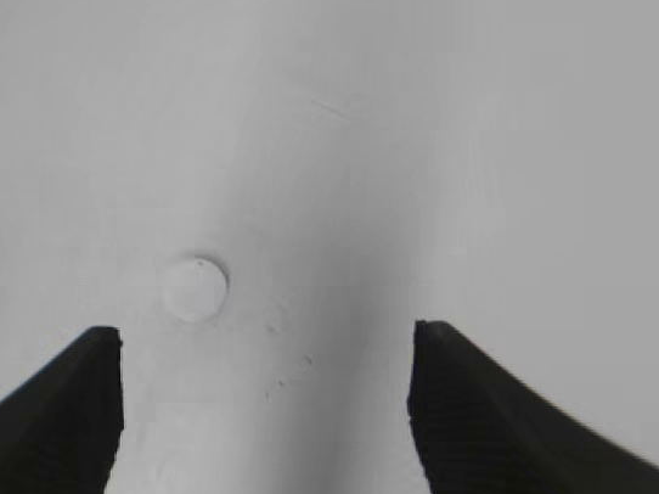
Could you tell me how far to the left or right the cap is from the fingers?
left: 0.040 m
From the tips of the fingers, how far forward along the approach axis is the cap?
around 0.219 m
